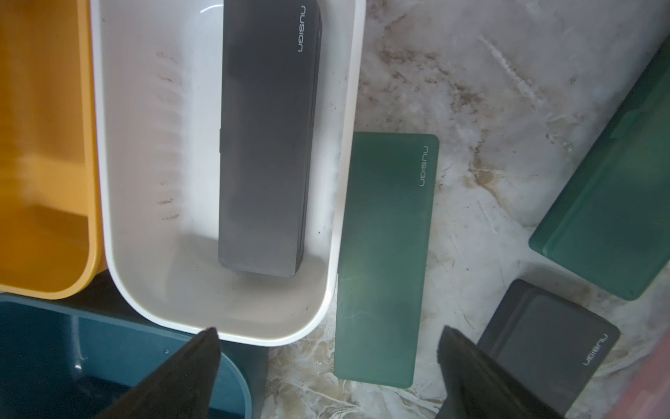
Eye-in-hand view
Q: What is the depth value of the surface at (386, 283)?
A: Approx. 188 mm.
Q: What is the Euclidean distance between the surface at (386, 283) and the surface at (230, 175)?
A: Approx. 148 mm.
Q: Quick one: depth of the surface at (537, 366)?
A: Approx. 185 mm.
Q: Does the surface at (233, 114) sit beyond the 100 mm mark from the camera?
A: Yes.
